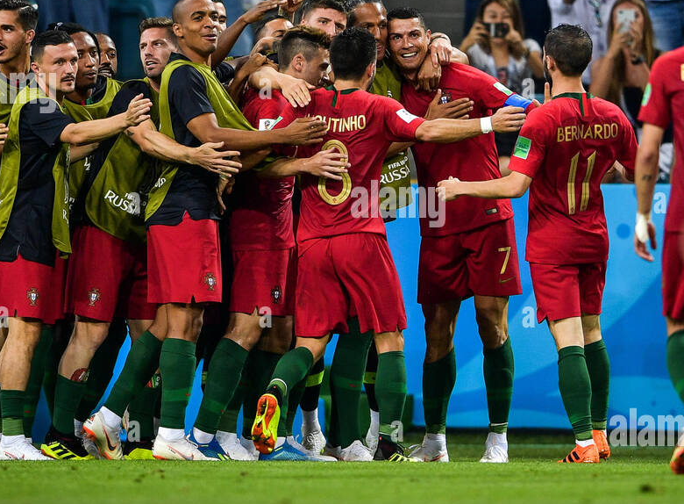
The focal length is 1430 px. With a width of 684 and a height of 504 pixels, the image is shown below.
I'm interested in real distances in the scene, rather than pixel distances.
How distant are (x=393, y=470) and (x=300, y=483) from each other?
915 mm

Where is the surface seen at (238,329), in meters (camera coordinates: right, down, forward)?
(-0.58, 0.43, 8.02)

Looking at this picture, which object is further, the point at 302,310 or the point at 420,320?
the point at 420,320

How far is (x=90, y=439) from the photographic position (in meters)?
8.18

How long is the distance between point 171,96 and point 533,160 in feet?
6.60

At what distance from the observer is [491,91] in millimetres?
8374

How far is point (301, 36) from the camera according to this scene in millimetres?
8174

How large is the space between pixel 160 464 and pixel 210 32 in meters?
2.38

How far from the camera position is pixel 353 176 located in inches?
303

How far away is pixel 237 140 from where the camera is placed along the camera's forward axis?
7.67 meters

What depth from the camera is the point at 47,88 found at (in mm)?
7968

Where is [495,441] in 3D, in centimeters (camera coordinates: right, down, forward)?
(89, 110, 828)

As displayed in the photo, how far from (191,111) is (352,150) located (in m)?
0.89

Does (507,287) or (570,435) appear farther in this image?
(570,435)

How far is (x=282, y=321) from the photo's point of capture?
8523 millimetres

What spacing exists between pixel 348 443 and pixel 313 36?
2325mm

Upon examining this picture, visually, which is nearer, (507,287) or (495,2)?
(507,287)

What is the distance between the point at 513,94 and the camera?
8151 millimetres

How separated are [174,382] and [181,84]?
1.61 meters

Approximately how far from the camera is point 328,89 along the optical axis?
26.4 ft

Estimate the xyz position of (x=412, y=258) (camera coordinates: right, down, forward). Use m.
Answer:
(0.51, 0.05, 10.38)
